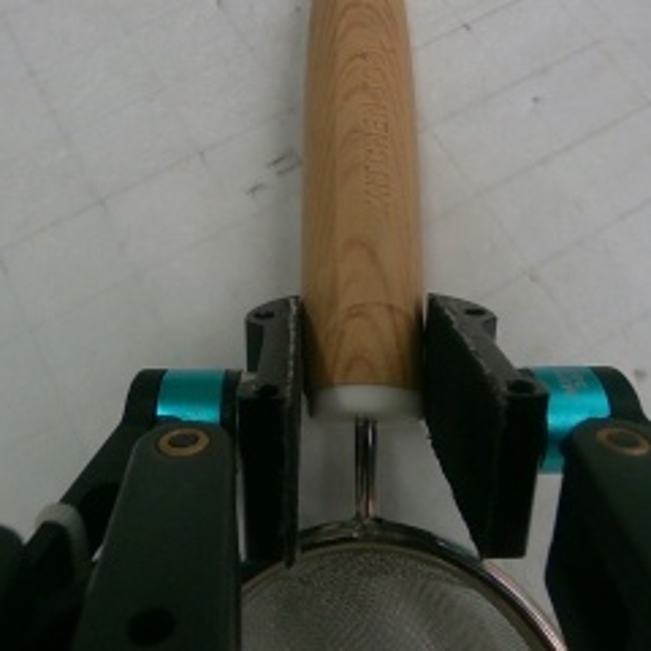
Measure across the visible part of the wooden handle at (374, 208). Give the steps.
Real size ≈ 1.8 cm
Opposite edges: (305, 208), (416, 208)
Size in the image = 416 − 305 = 111 px
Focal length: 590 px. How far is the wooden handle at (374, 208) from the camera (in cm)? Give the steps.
Distance from the camera = focal length × real size / size in the image = 590 × 1.8 / 111 = 9.6 cm
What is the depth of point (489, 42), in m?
0.141
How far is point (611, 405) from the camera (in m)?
0.073
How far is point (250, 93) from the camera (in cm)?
13.7
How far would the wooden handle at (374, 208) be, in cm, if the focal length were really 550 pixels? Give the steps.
Distance from the camera = focal length × real size / size in the image = 550 × 1.8 / 111 = 8.9 cm
